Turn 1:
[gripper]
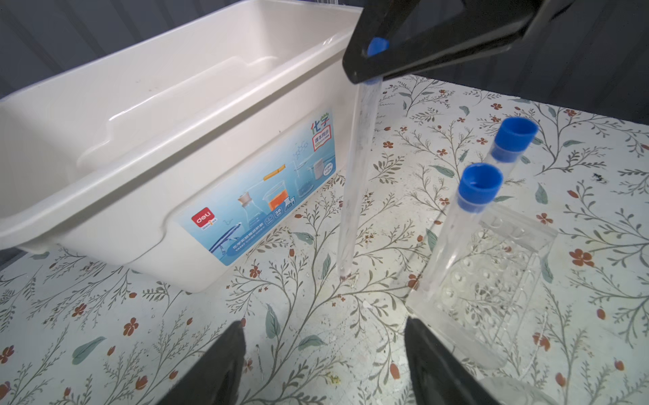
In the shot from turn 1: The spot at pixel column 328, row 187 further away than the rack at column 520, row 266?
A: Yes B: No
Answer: A
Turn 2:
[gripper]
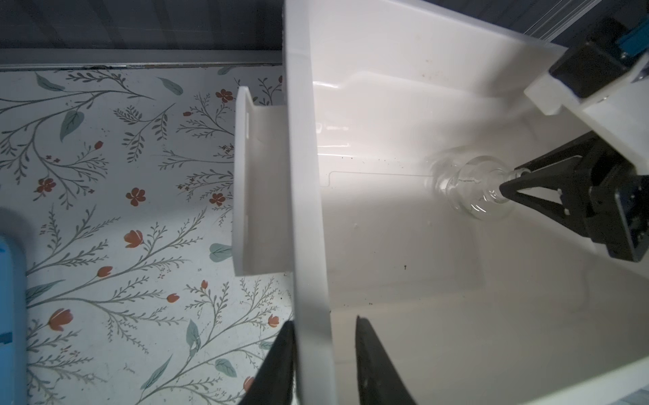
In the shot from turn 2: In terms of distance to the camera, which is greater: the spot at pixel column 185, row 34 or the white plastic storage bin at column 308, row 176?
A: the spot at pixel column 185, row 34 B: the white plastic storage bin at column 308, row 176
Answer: A
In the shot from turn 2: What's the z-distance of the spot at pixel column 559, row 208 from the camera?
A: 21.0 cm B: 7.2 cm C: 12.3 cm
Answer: A
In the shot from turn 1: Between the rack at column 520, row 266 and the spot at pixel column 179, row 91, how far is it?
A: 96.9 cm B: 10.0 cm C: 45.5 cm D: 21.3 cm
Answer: C
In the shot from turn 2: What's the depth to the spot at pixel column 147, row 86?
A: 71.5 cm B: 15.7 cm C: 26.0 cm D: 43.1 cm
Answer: C
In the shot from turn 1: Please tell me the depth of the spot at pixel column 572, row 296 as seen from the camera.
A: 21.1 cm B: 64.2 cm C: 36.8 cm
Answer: A
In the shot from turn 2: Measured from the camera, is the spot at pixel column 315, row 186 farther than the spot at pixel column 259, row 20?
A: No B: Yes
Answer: A
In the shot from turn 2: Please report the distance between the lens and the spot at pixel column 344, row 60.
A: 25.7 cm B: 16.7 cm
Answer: B
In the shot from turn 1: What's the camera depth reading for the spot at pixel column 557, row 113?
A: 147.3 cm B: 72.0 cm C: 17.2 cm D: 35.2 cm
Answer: D
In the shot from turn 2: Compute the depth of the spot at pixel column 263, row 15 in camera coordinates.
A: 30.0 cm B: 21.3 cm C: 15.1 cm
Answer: A
